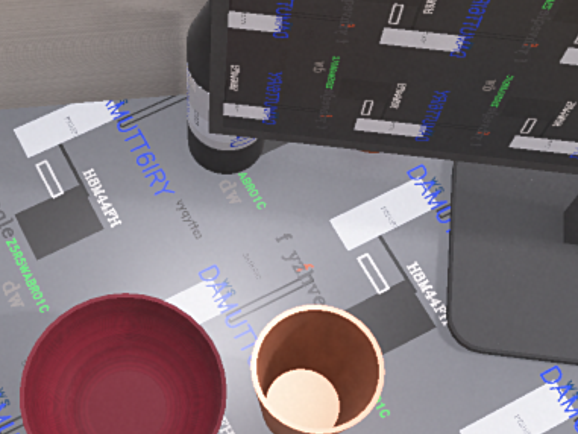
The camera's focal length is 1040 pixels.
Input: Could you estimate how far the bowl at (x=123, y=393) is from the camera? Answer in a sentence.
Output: The depth at the bowl at (x=123, y=393) is 72.4 cm.
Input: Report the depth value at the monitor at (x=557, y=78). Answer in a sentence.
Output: The depth of the monitor at (x=557, y=78) is 57.6 cm.
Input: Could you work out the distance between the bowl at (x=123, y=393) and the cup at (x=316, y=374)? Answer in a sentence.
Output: The 3D distance between the bowl at (x=123, y=393) and the cup at (x=316, y=374) comes to 13.7 cm.
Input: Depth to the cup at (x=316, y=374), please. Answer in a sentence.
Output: The camera is separated from the cup at (x=316, y=374) by 74.2 cm.
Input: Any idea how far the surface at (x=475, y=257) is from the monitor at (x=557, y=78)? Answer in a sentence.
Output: The actual distance between the surface at (x=475, y=257) and the monitor at (x=557, y=78) is close to 23.1 cm.
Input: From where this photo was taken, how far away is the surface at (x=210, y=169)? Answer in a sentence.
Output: The image puts the surface at (x=210, y=169) at a depth of 80.2 cm.
